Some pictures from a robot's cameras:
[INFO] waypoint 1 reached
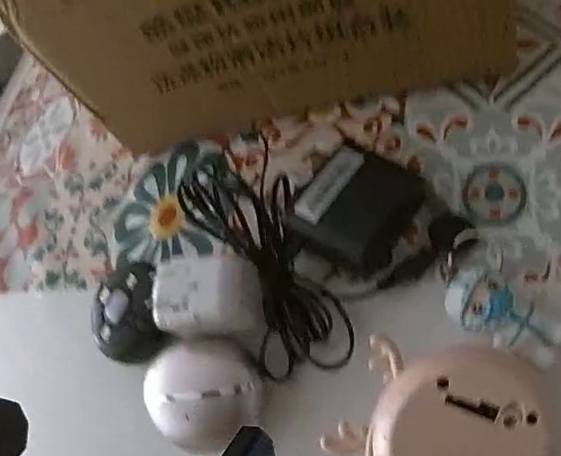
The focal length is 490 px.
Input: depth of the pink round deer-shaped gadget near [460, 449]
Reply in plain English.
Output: About 14.4 centimeters.
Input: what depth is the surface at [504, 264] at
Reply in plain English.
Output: The depth is 19.7 centimeters.
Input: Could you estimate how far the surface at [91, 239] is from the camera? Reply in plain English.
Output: The camera is 31.9 centimeters from the surface at [91, 239].
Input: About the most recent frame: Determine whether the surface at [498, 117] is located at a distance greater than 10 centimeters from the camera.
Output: Yep
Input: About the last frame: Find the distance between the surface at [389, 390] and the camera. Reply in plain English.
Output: It's about 16.5 centimeters away.
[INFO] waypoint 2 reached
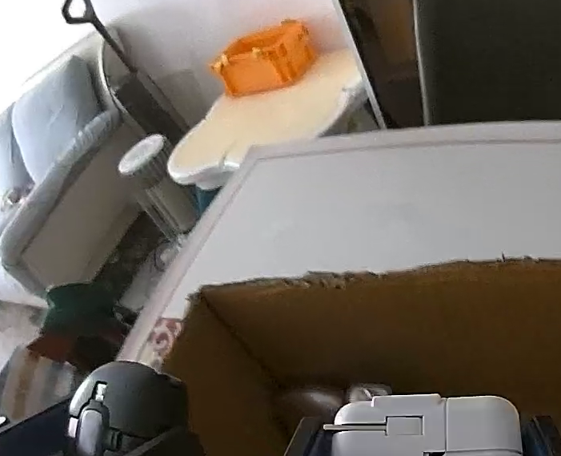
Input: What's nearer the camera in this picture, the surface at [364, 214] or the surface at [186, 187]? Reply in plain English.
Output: the surface at [364, 214]
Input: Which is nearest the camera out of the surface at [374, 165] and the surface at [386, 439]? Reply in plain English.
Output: The nearer one is the surface at [386, 439].
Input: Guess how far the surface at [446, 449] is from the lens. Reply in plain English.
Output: It's roughly 9.8 centimeters from the lens.
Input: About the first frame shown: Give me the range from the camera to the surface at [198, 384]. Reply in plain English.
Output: It's roughly 20.6 centimeters from the lens.
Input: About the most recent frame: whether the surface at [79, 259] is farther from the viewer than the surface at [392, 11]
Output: Yep
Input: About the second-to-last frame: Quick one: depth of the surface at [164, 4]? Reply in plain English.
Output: Estimated at 20.3 centimeters.
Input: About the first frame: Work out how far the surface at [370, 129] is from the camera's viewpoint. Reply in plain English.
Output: The camera is 25.6 centimeters from the surface at [370, 129].
